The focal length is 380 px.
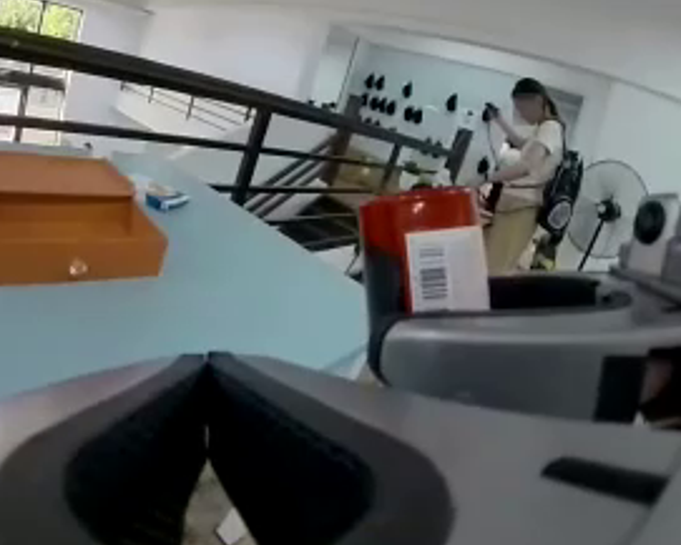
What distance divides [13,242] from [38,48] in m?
0.690

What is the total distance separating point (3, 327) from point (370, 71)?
666.8 centimetres

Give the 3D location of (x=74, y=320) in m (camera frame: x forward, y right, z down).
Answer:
(0.321, -0.256, 0.062)

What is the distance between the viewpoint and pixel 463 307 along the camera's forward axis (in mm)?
137

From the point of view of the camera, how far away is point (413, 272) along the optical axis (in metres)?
0.135

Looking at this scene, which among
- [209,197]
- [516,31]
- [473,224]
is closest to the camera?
[473,224]

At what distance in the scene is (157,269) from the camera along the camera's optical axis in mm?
454

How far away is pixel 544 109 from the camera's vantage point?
2.256m

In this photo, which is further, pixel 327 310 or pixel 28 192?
pixel 327 310

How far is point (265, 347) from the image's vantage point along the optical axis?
43.5 cm

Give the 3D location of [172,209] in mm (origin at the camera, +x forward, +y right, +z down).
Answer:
(664, -314, -112)

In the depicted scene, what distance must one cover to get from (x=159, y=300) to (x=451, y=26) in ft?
15.644

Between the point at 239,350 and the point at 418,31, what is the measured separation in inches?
192.38

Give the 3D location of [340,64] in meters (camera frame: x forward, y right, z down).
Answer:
(5.477, 0.164, -3.205)

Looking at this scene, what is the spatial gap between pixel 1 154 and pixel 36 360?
1.175 ft

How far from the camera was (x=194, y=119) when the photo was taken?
5.170 metres

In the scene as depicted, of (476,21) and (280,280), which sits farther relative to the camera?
(476,21)

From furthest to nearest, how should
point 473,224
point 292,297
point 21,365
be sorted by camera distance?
1. point 292,297
2. point 21,365
3. point 473,224

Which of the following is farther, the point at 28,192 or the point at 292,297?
the point at 292,297

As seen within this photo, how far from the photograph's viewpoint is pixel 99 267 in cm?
38.1

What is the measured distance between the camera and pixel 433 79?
562.0 centimetres

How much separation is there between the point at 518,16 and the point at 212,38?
4457 millimetres

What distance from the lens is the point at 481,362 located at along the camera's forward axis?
0.373 ft
